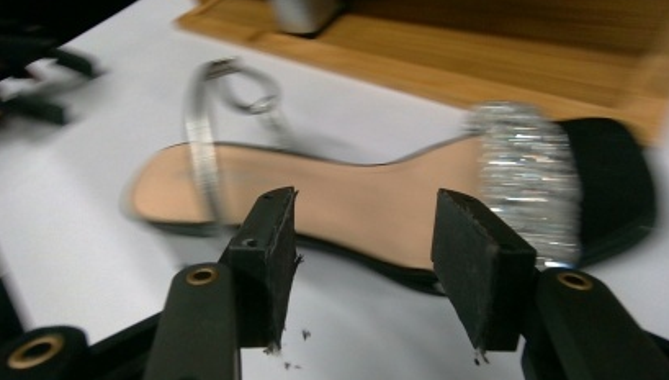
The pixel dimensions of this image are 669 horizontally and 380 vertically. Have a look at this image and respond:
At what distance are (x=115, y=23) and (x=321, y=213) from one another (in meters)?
0.485

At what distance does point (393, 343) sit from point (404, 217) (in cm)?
6.0

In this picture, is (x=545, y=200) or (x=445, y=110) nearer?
(x=545, y=200)

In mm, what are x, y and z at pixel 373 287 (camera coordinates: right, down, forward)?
(19, 47, 171)

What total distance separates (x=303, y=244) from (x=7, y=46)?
37.8 cm

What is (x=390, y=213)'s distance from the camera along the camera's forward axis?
0.183 m

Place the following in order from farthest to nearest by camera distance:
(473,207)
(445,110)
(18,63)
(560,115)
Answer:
(18,63) → (445,110) → (560,115) → (473,207)

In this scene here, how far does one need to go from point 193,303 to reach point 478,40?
27.0cm

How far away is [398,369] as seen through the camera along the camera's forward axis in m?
0.148

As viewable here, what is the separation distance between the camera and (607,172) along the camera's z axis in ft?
0.538

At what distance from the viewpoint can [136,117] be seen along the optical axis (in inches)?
12.67

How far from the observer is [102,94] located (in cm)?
36.8

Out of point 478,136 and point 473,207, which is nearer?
point 473,207

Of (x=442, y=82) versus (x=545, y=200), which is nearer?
(x=545, y=200)

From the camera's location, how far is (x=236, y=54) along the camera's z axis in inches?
13.53

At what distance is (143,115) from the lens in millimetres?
320

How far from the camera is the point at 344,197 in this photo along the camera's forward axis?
190mm

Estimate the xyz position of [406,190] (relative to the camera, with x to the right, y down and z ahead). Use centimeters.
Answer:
(3.8, 0.0, 18.9)

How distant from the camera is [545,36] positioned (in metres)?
0.243

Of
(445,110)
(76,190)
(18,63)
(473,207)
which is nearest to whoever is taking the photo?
(473,207)

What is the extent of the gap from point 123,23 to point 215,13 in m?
0.171

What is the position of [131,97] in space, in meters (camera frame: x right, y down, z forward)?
(-0.201, -0.092, 0.348)

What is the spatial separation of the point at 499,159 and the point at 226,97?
22.4cm
